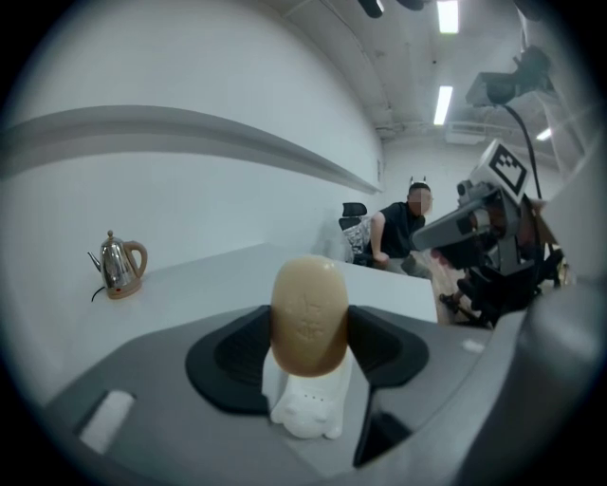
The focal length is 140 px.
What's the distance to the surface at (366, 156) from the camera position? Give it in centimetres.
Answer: 222.2 cm.
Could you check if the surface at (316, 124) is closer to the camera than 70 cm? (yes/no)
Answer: No.
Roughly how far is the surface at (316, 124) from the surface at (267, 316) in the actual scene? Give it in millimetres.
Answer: 1425 mm.
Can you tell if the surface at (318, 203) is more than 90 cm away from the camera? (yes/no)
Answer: Yes.
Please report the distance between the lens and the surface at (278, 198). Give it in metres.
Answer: 1.050 m.
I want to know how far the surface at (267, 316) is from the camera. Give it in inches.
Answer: 3.4 in.
